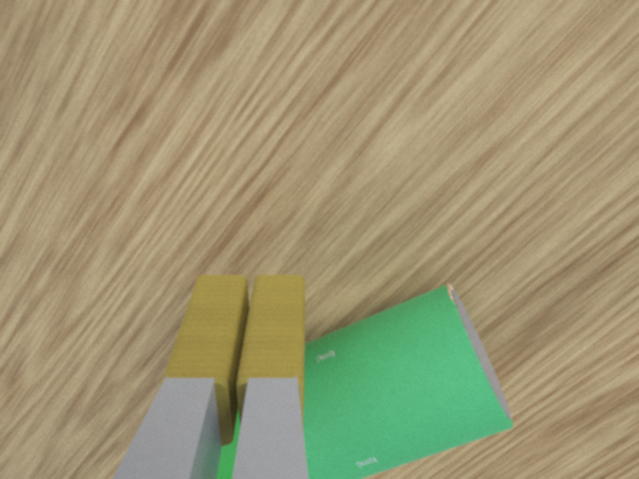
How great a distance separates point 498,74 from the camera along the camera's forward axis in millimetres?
79

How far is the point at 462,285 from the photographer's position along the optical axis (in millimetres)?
99

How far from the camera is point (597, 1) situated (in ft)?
0.244

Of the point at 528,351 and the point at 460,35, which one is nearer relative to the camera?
the point at 460,35

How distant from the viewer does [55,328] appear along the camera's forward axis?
0.346 feet

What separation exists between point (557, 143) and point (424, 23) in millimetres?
30

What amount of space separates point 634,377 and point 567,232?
4.2 centimetres

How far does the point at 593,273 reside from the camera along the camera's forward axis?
0.097 m

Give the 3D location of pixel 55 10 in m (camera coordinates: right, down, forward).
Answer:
(-0.038, -0.033, 0.076)

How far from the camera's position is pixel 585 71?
79mm

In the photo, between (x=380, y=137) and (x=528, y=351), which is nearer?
(x=380, y=137)

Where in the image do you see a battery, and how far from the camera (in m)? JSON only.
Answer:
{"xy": [394, 390], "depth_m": 0.081}

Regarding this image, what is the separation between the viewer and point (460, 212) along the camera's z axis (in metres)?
0.091

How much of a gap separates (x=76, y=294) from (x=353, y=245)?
5.5cm

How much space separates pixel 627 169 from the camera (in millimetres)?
87

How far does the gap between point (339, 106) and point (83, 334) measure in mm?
70

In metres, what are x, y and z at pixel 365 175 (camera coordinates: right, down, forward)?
(0.008, -0.011, 0.088)
